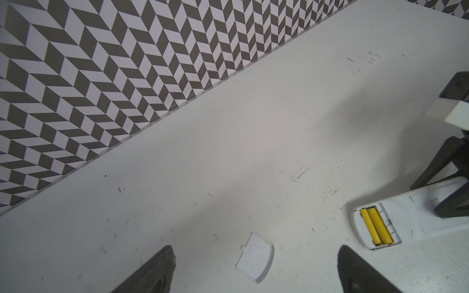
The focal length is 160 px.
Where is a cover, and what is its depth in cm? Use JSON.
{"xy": [256, 264], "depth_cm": 23.0}
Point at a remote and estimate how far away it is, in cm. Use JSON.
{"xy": [418, 217], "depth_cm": 22.4}
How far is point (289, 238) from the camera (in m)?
0.24
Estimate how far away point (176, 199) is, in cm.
28.7
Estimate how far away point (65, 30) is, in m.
0.24
